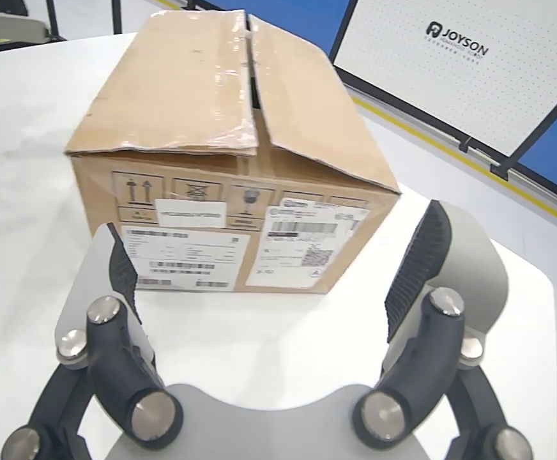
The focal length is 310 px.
Question: So how much further back is the spot at (404, 9) than the spot at (297, 47), then? Write numbers in words.
Answer: Sixty inches

Question: Work out how far the spot at (536, 175) is from the spot at (278, 364). Write numbers in words.
Answer: One hundred two inches

Question: Looking at this photo, what's the depth of the spot at (278, 364)? Write numbers in words.
Answer: Twelve inches

Question: What's the depth of the spot at (528, 292) in this frame? Write numbers in words.
Answer: Eighteen inches

Question: Estimate the real-world distance between the spot at (297, 47) and the spot at (239, 66). Write numbers in words.
Answer: Five inches

Question: Distance from the spot at (528, 292) to the spot at (34, 213)? Write numbers in words.
Answer: Twenty-six inches

